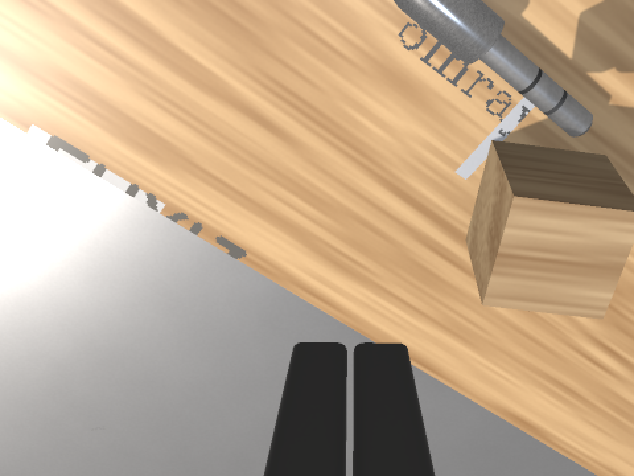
Input: From the camera, how far is the surface at x=540, y=115? Round it.
Output: Depth: 16 cm.
Input: From the camera, how far is the plug near x=485, y=42? Round it.
Output: Depth: 14 cm.
Input: From the camera, how far is the surface at x=180, y=233? Round it.
Output: Depth: 18 cm.
